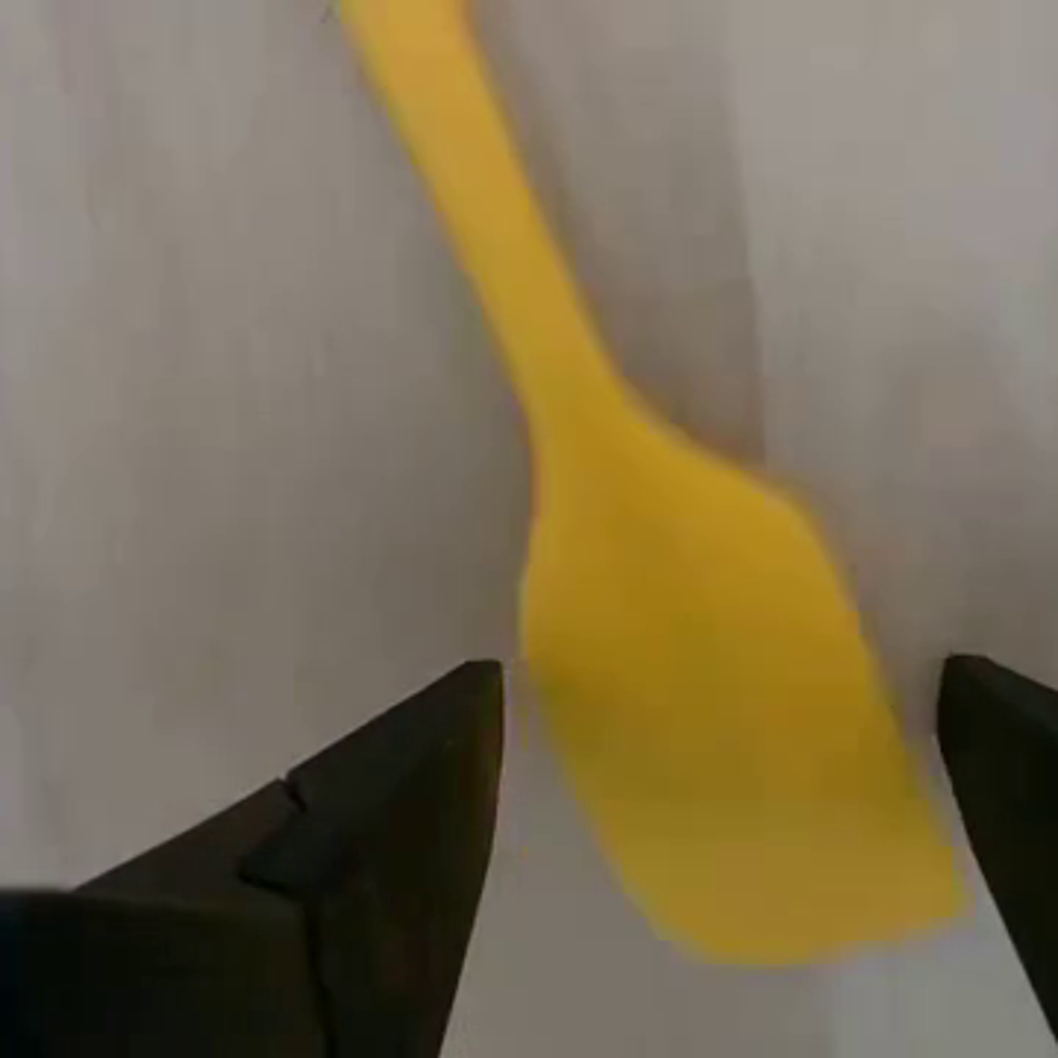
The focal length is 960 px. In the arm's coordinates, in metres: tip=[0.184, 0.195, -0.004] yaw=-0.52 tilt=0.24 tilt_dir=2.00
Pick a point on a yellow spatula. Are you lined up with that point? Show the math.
Yellow spatula: at (683, 692)
Where the gripper would land: (723, 688)
Offset right in the picture ≈ -0.005 m
Offset up in the picture ≈ -0.001 m
Picture right, in the arm's axes = (cos(yaw), sin(yaw)) = (cos(-0.52), sin(-0.52)) = (0.868, -0.497)
Picture up, in the arm's axes = (-sin(yaw), cos(yaw)) = (0.497, 0.868)
Move = offset right × picture right + offset up × picture up = -0.005 × (0.868, -0.497) + (-0.001) × (0.497, 0.868) = (-0.005, 0.002) m
Goal = tip + move = (0.184, 0.195) + (-0.005, 0.002) = (0.179, 0.197) m
Length of the move = √((-0.005)² + 0.002²) = 0.005 m
Lined up (within 0.02 m)? 0.005 < 0.02, so yes
